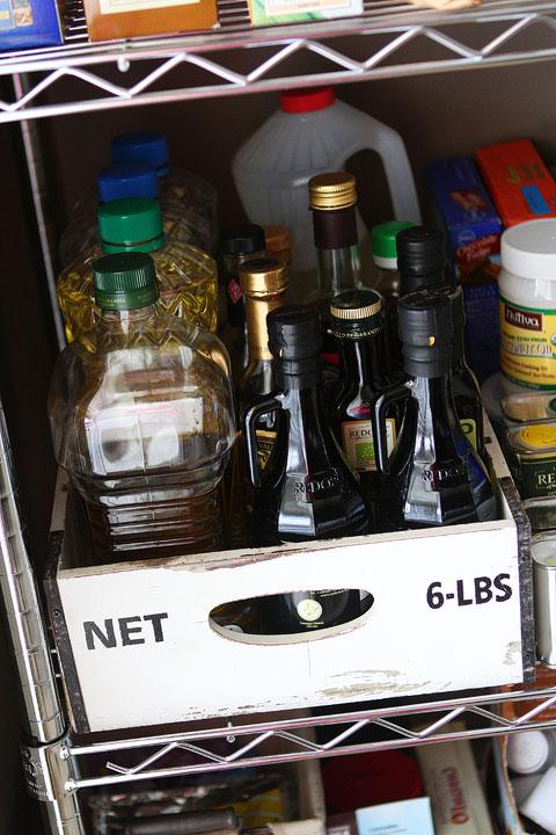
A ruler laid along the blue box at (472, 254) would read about 178 millimetres.
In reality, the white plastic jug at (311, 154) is 147 millimetres wide.
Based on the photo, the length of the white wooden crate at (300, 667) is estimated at 319 millimetres.
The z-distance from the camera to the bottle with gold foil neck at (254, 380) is 1120 millimetres.
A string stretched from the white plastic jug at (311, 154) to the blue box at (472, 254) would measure 156 millimetres.
